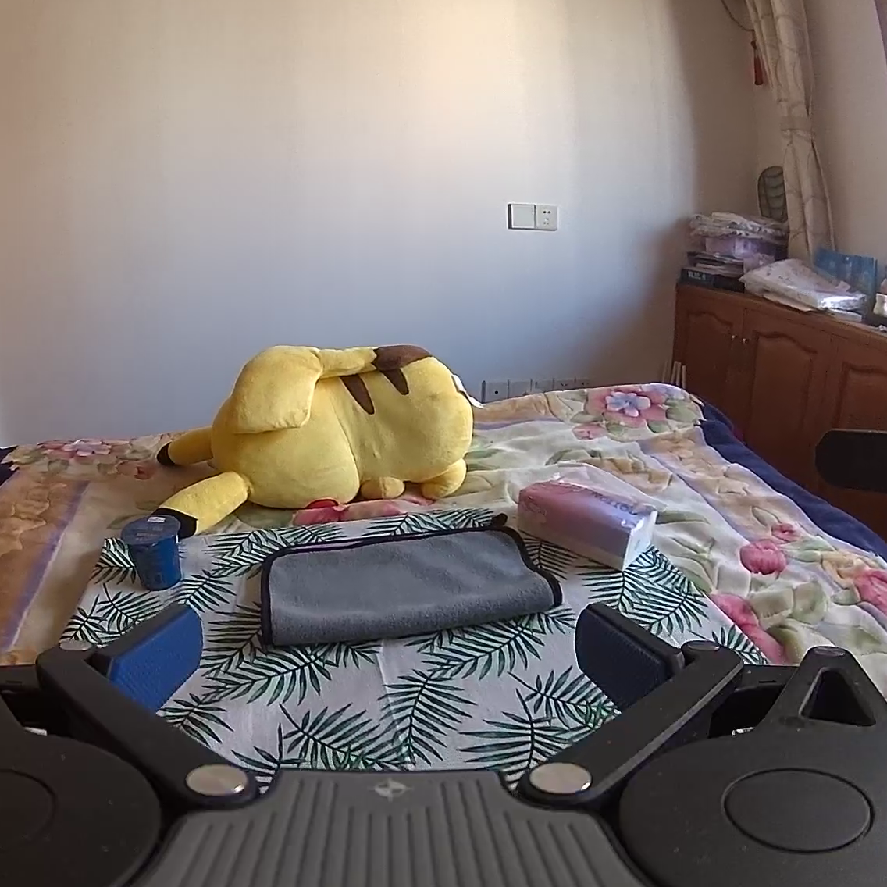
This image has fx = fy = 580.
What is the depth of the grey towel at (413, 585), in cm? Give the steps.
True size ≈ 28.6 cm
Endpoints: (261, 601), (542, 572)
Size in the image = sqrt((542 - 261)^2 + (601 - 572)^2) = 282 px
Depth = focal length * true size / size in the image = 580 * 28.6 / 282 = 58.8 cm
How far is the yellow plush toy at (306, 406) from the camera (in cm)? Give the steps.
True size ≈ 21.9 cm
Endpoints: (298, 346), (320, 498)
Size in the image = sqrt((320 - 298)^2 + (498 - 346)^2) = 154 px
Depth = focal length * true size / size in the image = 580 * 21.9 / 154 = 82.5 cm
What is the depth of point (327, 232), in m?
1.663
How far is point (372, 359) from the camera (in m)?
0.830
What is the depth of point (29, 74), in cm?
124.9
